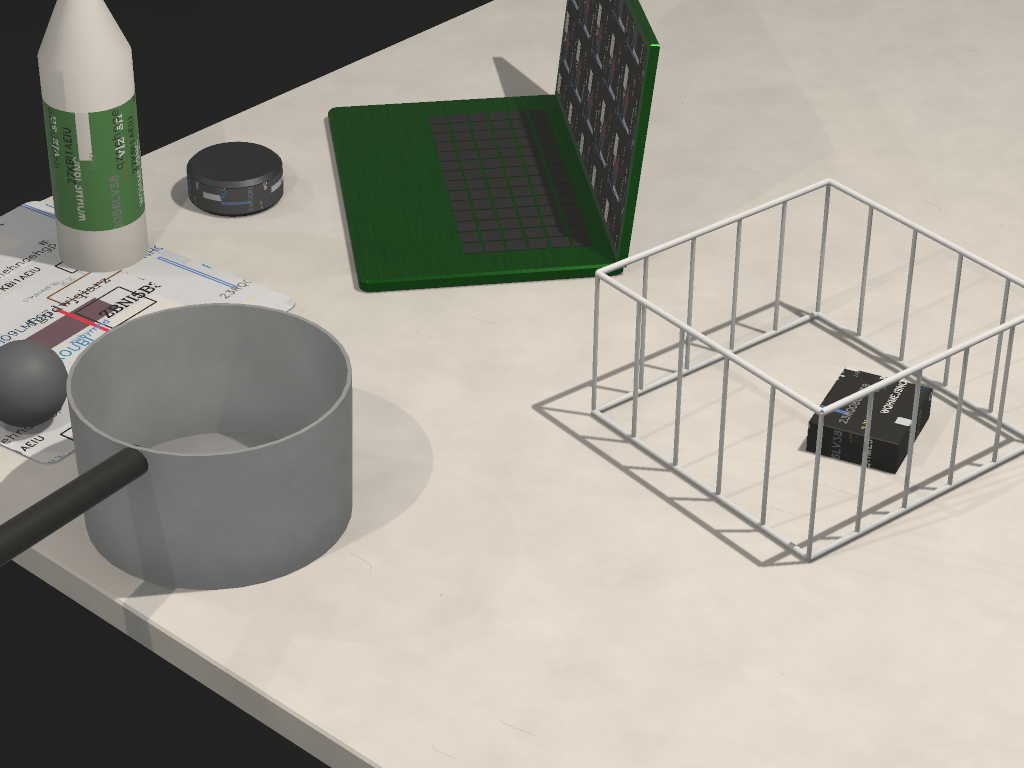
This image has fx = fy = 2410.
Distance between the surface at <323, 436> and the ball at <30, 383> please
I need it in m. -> 0.27 metres
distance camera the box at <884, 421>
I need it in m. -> 1.81 metres
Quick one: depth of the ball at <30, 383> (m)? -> 1.80 metres
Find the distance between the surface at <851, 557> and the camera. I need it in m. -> 1.71 metres
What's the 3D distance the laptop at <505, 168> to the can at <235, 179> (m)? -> 0.25 metres
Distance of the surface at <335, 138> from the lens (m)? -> 2.23 metres
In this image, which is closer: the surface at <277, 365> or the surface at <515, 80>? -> the surface at <277, 365>
